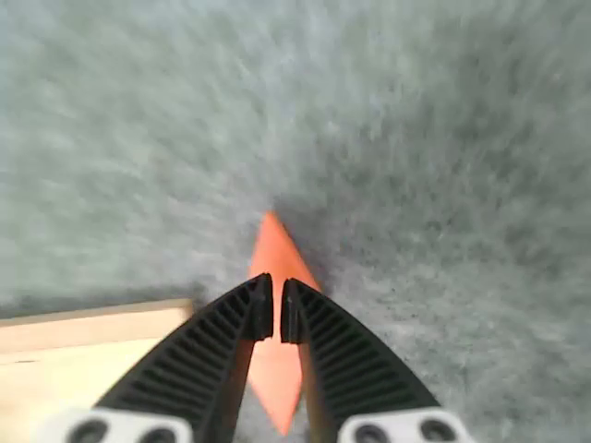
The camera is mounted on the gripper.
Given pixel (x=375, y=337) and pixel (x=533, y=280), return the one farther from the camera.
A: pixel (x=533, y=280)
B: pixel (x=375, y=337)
A
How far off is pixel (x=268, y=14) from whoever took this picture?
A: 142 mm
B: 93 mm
A
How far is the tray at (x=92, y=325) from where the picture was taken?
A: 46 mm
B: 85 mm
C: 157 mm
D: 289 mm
C
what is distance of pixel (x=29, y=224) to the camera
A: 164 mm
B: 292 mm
A
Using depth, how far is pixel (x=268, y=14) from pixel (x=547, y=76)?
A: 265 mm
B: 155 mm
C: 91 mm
C
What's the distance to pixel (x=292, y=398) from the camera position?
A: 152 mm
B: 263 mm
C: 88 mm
A
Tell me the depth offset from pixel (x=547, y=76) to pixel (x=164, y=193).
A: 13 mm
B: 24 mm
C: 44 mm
B
